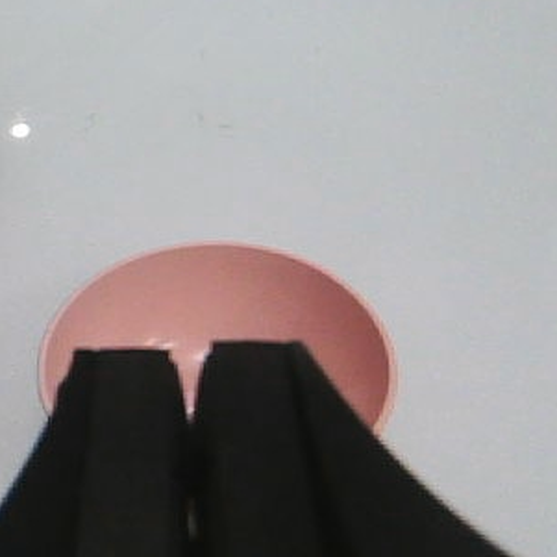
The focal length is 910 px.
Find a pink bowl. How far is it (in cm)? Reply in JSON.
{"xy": [180, 298], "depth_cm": 40.3}
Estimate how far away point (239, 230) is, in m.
0.507
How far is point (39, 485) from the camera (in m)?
0.087
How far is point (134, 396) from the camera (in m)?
0.102
